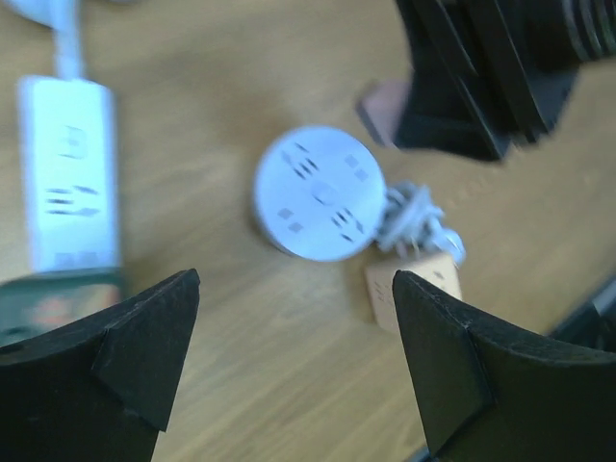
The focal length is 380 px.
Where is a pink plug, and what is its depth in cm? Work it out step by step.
Position in the image: (380, 109)
Edges: (372, 135), (388, 79)
Span in the image = sqrt((388 - 372)^2 + (135 - 79)^2) = 58 px
True span: about 3.8 cm
Depth = focal length * true span / span in the image = 380 * 3.8 / 58 = 24.9 cm
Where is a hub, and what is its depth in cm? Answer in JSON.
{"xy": [322, 192], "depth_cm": 28.1}
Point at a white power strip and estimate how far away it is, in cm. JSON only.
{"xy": [69, 173], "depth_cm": 22.6}
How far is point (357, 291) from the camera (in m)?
0.328
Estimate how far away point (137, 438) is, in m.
0.099
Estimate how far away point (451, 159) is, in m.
0.363
